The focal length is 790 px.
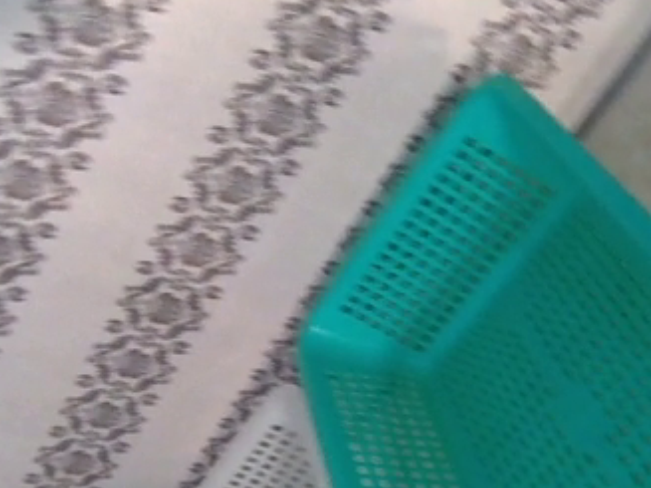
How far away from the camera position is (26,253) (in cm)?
57.0

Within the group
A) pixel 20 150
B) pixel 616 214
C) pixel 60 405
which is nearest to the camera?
pixel 616 214

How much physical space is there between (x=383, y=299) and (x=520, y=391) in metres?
0.130

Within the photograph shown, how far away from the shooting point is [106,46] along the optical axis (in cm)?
51.1

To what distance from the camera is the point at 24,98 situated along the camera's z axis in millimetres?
516

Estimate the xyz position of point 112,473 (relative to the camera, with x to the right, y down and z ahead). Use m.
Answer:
(-0.193, 0.208, 0.693)

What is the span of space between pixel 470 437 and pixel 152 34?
351 millimetres

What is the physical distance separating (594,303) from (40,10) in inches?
15.47

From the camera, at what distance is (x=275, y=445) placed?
638mm

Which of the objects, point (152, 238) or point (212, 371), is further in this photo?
point (212, 371)

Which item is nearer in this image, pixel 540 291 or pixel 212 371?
pixel 540 291

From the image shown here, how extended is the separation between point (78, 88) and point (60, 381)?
0.246 meters

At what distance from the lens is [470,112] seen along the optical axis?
54.0cm

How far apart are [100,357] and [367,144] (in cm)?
27.1

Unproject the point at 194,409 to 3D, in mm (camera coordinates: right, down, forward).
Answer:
(-115, 145, 679)

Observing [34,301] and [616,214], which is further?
[34,301]

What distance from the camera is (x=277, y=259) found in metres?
0.622

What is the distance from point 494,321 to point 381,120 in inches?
6.72

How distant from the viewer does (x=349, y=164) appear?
59.3 cm

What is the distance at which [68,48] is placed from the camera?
0.506m

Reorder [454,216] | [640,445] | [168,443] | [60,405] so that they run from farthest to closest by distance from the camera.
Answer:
1. [168,443]
2. [60,405]
3. [454,216]
4. [640,445]

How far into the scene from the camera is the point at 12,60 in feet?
1.647

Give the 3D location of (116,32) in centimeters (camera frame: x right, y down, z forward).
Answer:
(-13.1, -13.1, 50.8)
